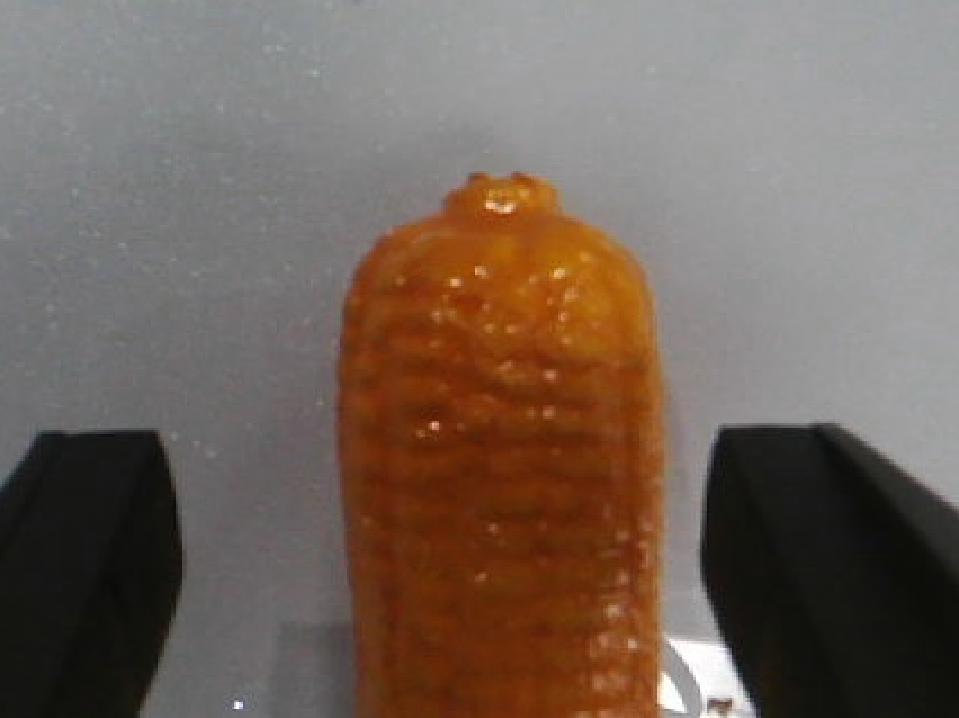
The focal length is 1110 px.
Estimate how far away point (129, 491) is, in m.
0.100
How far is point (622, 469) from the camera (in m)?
0.132
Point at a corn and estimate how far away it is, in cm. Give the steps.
Pixel: (498, 424)
Endpoints: (343, 479), (660, 479)
Apparent size = 660 - 343 = 317 px
Physical size: about 3.9 cm
Depth = focal length * physical size / apparent size = 1110 * 3.9 / 317 = 13.7 cm
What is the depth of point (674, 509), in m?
0.174
